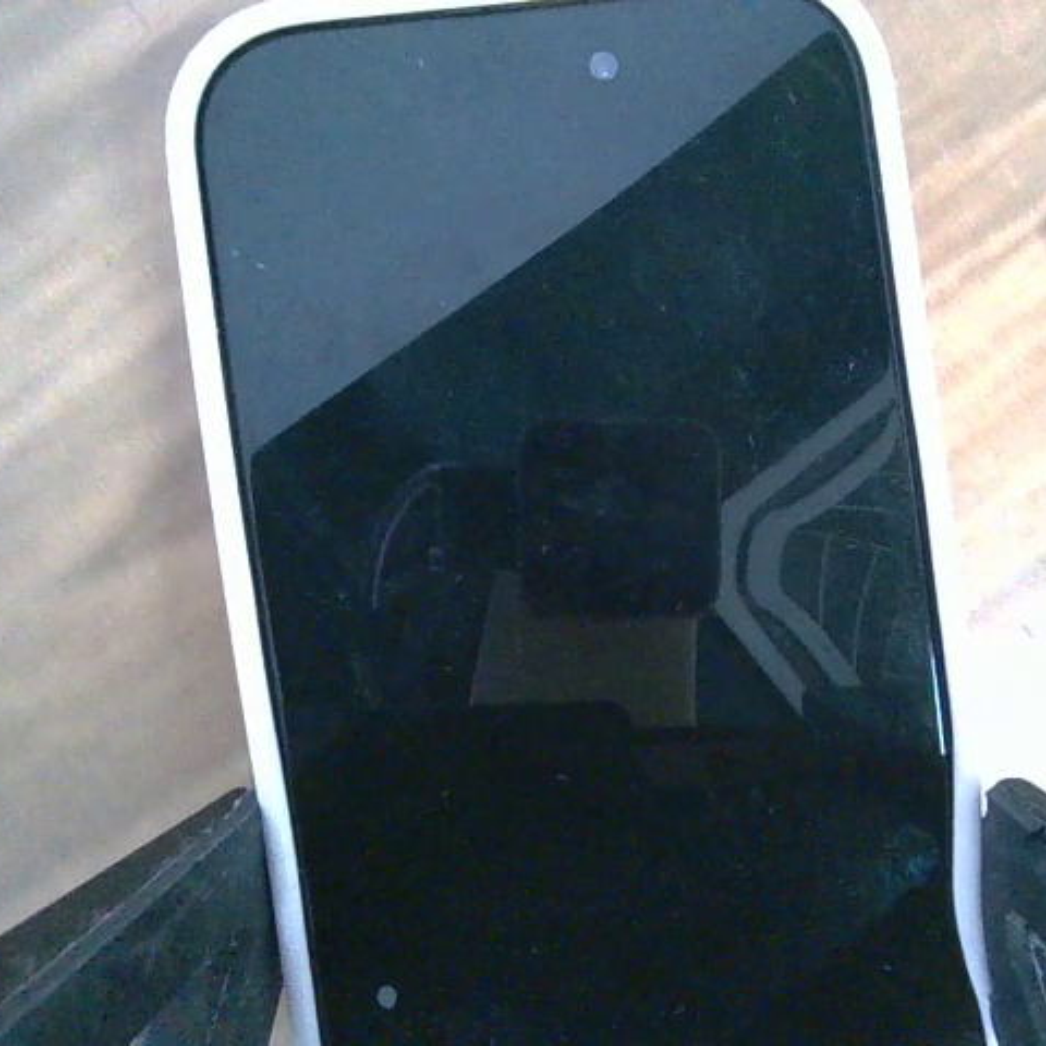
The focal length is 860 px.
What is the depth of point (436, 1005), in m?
0.09
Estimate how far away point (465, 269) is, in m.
0.09
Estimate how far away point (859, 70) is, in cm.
9.2
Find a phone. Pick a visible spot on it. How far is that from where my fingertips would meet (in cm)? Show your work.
Where the fingertips would meet: at (633, 838), depth: about 9.5 cm
Phone: at (565, 380), depth: about 8.9 cm
Ahead = object depth - fingertip depth = 8.9 - 9.5 = -0.6 cm
Right of the fingertips: about -0.7 cm
Down from the fingertips: about -5.0 cm
Total distance = sqrt(ahead^2 + right^2 + down^2) = sqrt((-0.6)^2 + (-0.7)^2 + (-5.0)^2) = 5.1 cm
